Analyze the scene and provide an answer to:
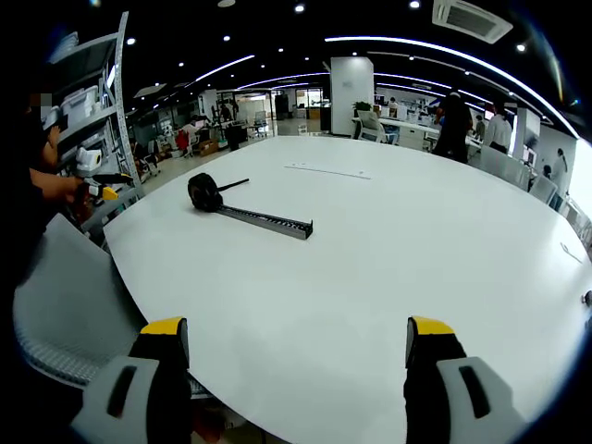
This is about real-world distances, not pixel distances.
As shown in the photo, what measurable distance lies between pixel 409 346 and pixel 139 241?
519 mm

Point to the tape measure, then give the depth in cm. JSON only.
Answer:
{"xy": [205, 191], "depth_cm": 40.4}

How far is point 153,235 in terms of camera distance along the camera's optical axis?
368 mm

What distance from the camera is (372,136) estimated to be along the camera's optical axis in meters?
2.59

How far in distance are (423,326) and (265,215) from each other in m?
0.33

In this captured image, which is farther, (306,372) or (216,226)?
(216,226)

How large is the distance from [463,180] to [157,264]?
3.228 feet

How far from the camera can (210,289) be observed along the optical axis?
0.25m

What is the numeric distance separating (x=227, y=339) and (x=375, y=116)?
301.6 centimetres

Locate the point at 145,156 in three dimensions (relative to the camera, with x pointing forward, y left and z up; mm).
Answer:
(3192, 3470, 1623)

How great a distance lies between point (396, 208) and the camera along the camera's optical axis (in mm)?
397

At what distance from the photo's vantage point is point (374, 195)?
450 millimetres

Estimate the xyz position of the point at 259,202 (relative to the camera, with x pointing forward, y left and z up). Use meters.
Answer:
(0.451, 0.094, 0.062)

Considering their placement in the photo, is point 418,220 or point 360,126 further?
point 360,126

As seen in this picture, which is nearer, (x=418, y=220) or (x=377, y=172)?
(x=418, y=220)

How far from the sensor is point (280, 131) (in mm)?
5083

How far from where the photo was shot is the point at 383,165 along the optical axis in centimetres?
64.4

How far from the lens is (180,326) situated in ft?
0.29
